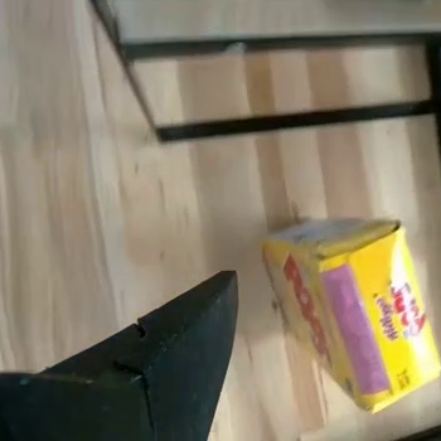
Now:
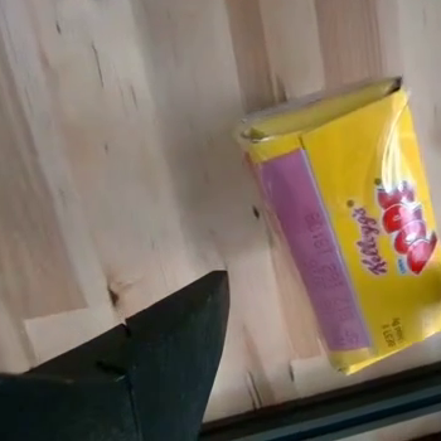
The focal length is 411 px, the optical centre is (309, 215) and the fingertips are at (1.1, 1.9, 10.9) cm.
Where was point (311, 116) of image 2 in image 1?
[350, 244]
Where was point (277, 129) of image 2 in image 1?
[331, 252]
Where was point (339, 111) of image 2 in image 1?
[367, 241]
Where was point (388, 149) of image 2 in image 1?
[396, 263]
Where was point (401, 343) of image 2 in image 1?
[408, 386]
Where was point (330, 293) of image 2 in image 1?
[364, 353]
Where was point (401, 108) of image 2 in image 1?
[401, 238]
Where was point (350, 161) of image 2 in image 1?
[375, 270]
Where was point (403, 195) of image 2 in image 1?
[405, 290]
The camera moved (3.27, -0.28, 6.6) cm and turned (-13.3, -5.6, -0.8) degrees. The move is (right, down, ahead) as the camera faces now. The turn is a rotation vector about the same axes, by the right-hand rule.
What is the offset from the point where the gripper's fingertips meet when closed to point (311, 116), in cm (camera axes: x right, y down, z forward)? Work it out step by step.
Match in image 1: (350, 244)
Lens distortion: small
With the camera's turn undone = (350, 244) rotated by (13.3, 5.6, 0.8) degrees = (392, 148)
Parallax in x = 392 − 311 = 81 px
Pixels from centre = 392 − 309 = 83 px
Depth = (focal length × move right − pixels from centre × move ahead) ÷ parallax = (411 × 3.27 − 83 × 6.6) ÷ 81 = (1343.97 − 547.8) ÷ 81 = 796.17 ÷ 81 = 9.8 cm
Right of the camera = (x − centre x) × depth ÷ focal length = (311 − 309) × 9.8 ÷ 411 = 0.0 cm
Down from the camera = (y − centre y) × depth ÷ focal length = (116 − 215) × 9.8 ÷ 411 = -2.4 cm
Offset = (right, down, depth) − fingertips = (0.0, -2.4, 9.8) − (1.1, 1.9, 10.9) = (-1.1, -4.3, -1.1) cm
Would closing now pinch that exact spot? no
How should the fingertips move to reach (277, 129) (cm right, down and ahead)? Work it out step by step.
Match in image 1: (331, 252)
Lens distortion: small
With the camera's turn undone = (331, 252) rotated by (13.3, 5.6, 0.8) degrees = (372, 157)
Parallax in x = 372 − 277 = 95 px
Pixels from centre = 372 − 309 = 63 px
Depth = (focal length × move right − pixels from centre × move ahead) ÷ parallax = (411 × 3.27 − 63 × 6.6) ÷ 95 = (1343.97 − 415.8) ÷ 95 = 928.17 ÷ 95 = 9.8 cm
Right of the camera = (x − centre x) × depth ÷ focal length = (277 − 309) × 9.8 ÷ 411 = -0.8 cm
Down from the camera = (y − centre y) × depth ÷ focal length = (129 − 215) × 9.8 ÷ 411 = -2.1 cm
Offset = (right, down, depth) − fingertips = (-0.8, -2.1, 9.8) − (1.1, 1.9, 10.9) = (-1.9, -4.0, -1.1) cm
Would closing now pinch that exact spot? no
